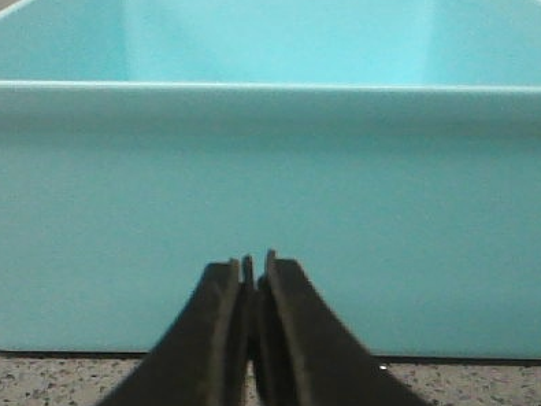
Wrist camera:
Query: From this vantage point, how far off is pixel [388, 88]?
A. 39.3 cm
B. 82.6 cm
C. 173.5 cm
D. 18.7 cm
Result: D
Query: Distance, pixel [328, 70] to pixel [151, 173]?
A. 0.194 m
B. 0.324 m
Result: B
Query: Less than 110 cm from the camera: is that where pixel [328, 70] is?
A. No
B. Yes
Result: B
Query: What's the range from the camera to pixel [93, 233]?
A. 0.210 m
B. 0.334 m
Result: A
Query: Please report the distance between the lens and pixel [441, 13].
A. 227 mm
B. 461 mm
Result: B
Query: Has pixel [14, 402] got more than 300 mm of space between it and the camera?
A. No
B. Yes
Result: A
